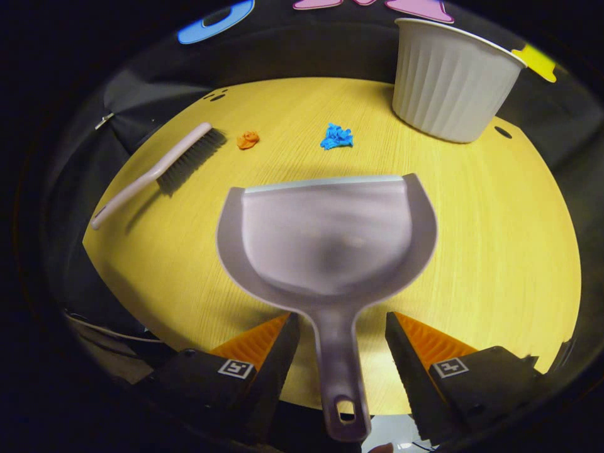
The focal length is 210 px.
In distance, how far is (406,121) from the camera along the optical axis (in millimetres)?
268

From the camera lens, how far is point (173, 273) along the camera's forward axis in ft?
0.71

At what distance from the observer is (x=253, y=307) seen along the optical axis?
7.27 inches

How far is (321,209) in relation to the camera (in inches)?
7.89

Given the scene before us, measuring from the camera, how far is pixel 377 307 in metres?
0.16

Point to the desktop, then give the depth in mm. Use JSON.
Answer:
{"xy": [504, 252], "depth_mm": 151}

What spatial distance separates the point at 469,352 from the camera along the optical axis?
0.191 ft

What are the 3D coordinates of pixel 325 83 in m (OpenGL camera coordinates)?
(0.037, 0.439, -0.412)

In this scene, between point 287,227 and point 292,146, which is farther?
point 292,146

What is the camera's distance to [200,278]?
0.684ft

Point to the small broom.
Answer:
(155, 170)

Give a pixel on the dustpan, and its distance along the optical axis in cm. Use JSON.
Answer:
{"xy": [328, 235], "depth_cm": 19.3}

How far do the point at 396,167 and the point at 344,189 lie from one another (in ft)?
0.33

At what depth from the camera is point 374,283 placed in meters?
0.17

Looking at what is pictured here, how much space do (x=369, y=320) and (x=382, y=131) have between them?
30.5 centimetres

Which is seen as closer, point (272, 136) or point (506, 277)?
point (506, 277)

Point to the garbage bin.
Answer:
(452, 78)

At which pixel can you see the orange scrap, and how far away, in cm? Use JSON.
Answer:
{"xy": [247, 139], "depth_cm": 29.1}

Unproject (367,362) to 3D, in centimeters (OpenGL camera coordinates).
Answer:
(5.3, -14.4, -14.0)

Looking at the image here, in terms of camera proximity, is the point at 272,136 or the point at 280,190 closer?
the point at 280,190

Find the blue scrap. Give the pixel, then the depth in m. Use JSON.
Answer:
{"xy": [336, 135], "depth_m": 0.255}

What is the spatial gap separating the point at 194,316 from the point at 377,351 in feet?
0.66

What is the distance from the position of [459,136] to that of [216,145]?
42.1 centimetres
